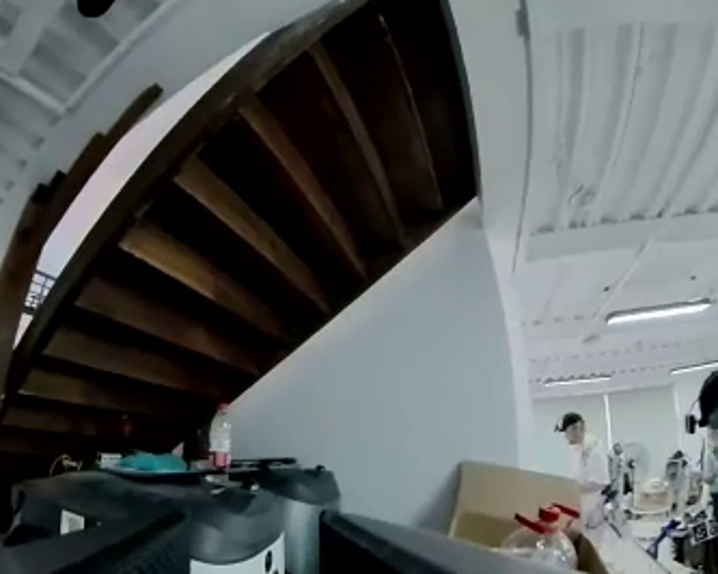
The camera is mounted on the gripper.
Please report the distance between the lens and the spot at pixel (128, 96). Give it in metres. 0.953
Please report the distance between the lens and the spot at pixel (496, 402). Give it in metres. 1.530
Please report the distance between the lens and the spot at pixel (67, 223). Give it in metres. 1.038
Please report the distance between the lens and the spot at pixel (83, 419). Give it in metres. 1.171
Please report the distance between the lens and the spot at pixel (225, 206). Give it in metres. 1.054
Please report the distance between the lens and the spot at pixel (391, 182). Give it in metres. 1.626
